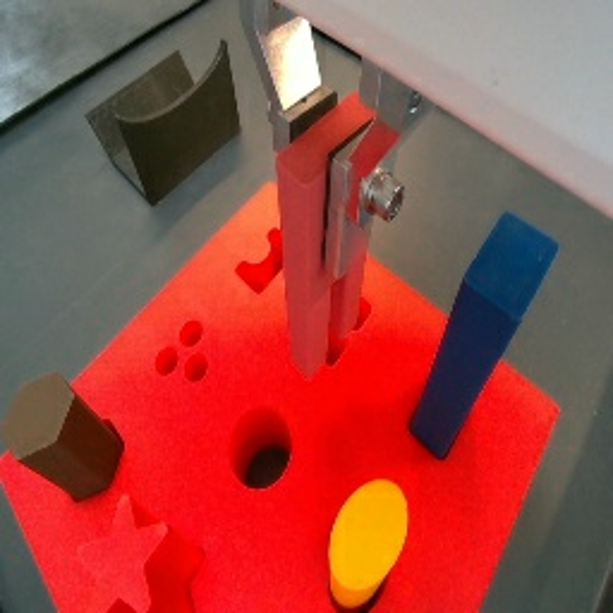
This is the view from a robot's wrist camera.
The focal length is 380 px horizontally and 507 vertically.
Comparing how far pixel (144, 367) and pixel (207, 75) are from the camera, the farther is pixel (207, 75).
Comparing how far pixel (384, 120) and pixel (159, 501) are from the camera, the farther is pixel (159, 501).
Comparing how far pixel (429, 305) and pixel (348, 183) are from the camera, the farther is pixel (429, 305).
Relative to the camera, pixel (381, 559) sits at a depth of 13.6 cm.
